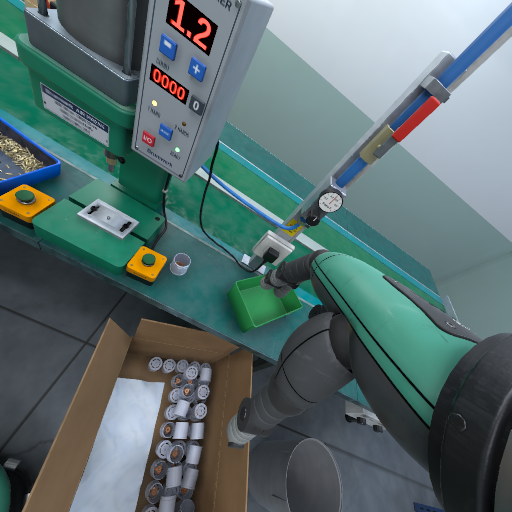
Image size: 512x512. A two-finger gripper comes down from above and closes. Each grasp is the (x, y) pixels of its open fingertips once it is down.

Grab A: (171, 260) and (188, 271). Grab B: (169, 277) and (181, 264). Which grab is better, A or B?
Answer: B

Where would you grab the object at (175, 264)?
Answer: [[168, 265], [186, 275]]

